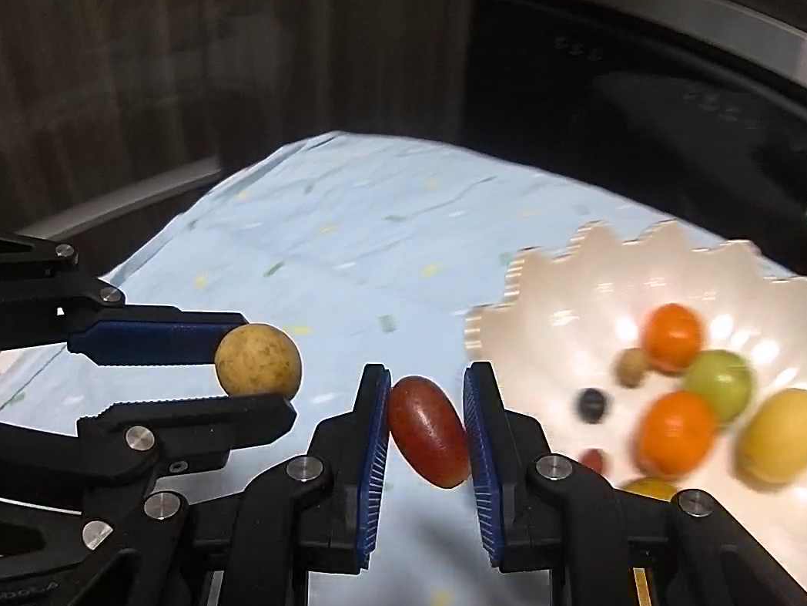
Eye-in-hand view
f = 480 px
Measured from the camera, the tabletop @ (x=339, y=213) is 40.4 centimetres away.
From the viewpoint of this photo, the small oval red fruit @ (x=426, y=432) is 10.7 centimetres away.
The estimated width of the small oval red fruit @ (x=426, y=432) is 1.7 centimetres.
